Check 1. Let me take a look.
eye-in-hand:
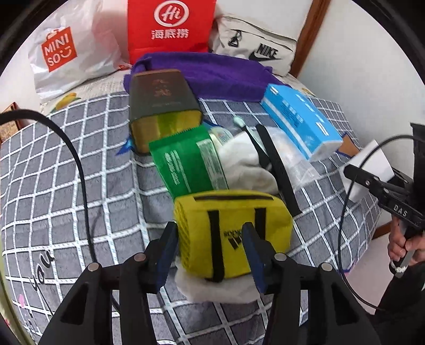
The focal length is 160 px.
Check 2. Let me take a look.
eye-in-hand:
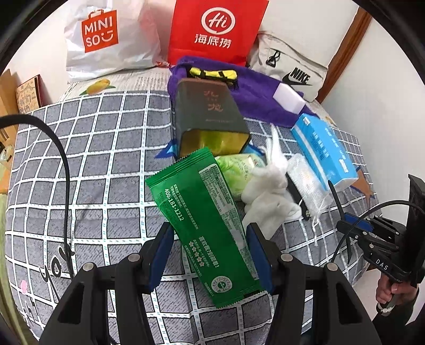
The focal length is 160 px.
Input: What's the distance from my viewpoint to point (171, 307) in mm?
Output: 120mm
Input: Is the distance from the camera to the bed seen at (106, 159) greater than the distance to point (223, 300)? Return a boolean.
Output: true
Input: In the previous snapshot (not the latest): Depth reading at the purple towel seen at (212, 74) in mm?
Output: 328mm
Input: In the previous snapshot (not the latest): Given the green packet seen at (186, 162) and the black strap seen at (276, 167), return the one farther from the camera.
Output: the black strap
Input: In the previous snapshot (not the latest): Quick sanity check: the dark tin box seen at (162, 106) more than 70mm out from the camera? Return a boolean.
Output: true
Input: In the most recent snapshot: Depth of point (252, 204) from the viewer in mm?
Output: 163mm
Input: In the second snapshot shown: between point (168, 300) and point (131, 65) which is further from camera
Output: point (131, 65)
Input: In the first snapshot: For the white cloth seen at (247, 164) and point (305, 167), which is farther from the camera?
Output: point (305, 167)
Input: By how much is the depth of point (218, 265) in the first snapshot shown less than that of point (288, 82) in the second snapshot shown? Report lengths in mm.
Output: 288mm
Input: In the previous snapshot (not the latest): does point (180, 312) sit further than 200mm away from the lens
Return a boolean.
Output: false
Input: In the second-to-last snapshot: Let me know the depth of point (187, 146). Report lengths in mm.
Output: 134mm
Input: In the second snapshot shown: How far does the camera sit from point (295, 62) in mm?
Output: 358mm
